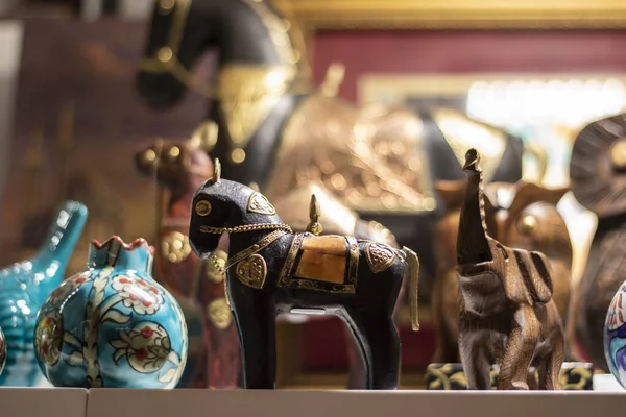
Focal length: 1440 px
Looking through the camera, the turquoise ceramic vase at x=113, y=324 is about 811 millimeters away.
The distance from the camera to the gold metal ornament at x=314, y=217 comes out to 862 millimeters.
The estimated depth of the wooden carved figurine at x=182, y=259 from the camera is 1032 millimeters.
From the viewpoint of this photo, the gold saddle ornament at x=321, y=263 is 823 millimeters away.
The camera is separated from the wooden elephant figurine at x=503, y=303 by 828 millimeters.
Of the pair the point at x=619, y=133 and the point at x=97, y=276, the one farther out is the point at x=619, y=133.
